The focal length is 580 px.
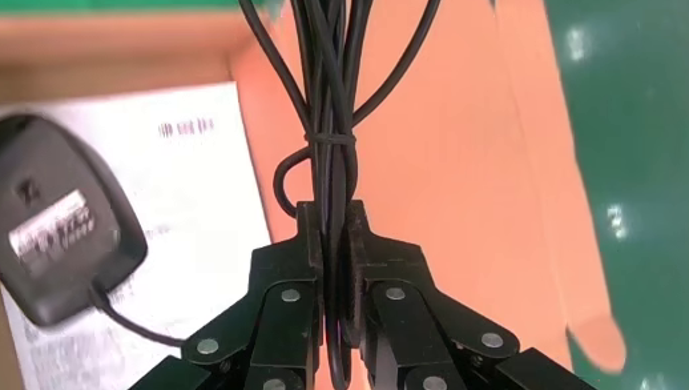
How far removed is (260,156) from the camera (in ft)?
1.140

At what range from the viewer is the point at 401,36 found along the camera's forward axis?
14.30 inches

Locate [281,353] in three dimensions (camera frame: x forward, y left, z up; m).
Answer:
(0.097, 0.011, -0.027)

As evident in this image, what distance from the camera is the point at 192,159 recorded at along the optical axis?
1.077ft

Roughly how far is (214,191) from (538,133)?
243 millimetres

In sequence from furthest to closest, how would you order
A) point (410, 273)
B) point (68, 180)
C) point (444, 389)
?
1. point (68, 180)
2. point (410, 273)
3. point (444, 389)

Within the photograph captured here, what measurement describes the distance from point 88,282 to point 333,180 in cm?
16.3

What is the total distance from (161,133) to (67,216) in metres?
0.090

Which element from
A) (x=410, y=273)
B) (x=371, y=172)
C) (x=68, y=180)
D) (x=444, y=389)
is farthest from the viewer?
(x=371, y=172)

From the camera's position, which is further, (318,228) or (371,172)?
(371,172)

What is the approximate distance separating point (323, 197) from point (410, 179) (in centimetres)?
21.6

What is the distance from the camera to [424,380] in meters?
0.091

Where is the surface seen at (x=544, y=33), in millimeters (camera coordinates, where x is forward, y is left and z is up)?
(463, -152, 123)

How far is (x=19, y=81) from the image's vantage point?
273mm

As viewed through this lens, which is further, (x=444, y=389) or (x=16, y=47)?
(x=16, y=47)

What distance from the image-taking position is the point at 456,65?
1.287 feet

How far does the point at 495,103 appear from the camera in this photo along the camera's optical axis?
1.350 ft

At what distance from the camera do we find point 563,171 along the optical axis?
450 millimetres

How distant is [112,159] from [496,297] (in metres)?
0.251

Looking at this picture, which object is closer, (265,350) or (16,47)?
(265,350)

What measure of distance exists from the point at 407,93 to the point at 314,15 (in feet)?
0.772

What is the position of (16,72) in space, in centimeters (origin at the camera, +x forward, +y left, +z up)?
(27.2, 16.0, 6.0)

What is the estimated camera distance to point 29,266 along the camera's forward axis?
23.7cm
